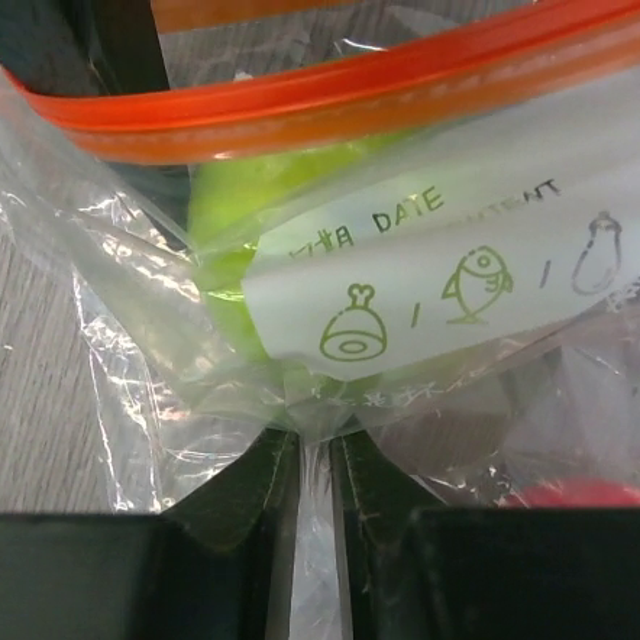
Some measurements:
**Give the distance from the end effector fingertips to the white label. Report lengths in centimetres. Leave out the unit.**
9.0

